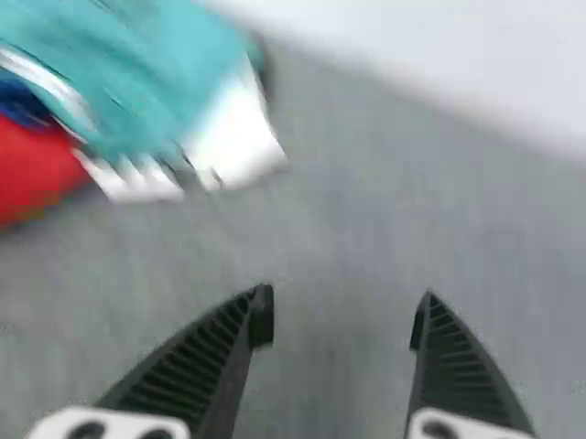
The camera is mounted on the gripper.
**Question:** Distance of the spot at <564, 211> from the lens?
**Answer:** 42.1 cm.

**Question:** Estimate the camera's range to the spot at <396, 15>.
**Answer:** 45.4 cm.

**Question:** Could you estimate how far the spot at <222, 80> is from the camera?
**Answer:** 33.4 cm.

